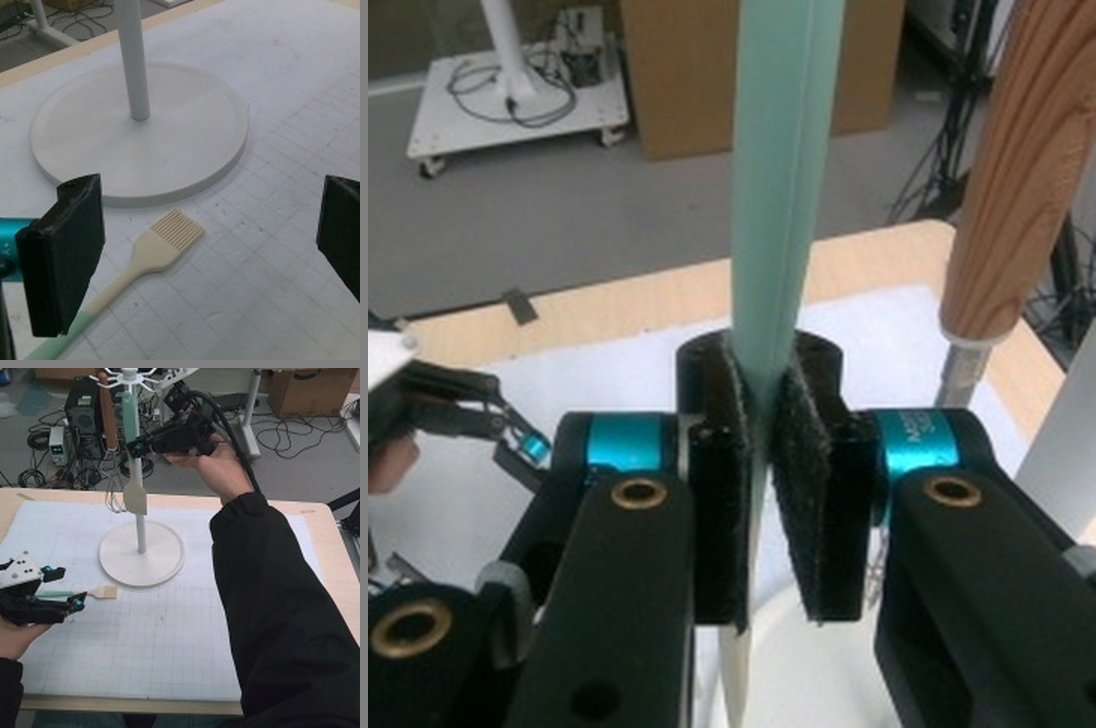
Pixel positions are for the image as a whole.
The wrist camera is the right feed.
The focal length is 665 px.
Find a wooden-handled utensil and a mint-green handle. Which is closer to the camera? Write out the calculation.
Wooden-handled utensil: at (1040, 166), depth ≈ 12.4 cm
Mint-green handle: at (783, 181), depth ≈ 7.9 cm
Compare the depths: 7.9 < 12.4
Answer: mint-green handle
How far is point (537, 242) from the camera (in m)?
1.730
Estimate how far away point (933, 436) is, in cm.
8.3
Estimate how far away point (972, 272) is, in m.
0.142
